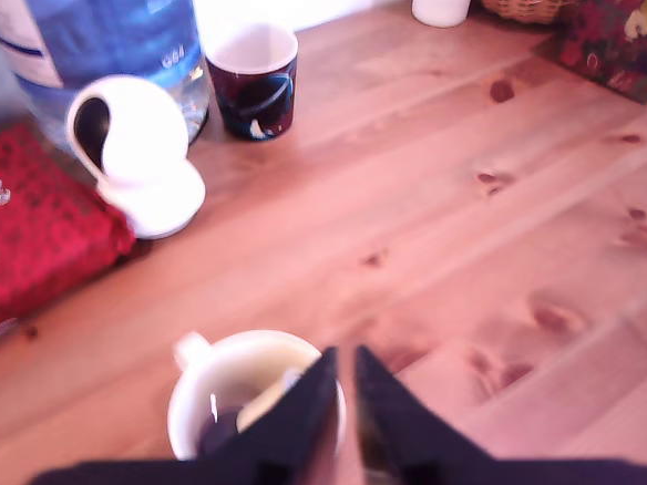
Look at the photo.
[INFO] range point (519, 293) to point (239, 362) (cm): 22.7
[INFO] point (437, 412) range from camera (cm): 32.2
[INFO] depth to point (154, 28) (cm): 37.5
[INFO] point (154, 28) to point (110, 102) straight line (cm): 7.5
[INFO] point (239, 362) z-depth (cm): 26.7
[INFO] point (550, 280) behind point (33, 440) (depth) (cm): 8.4
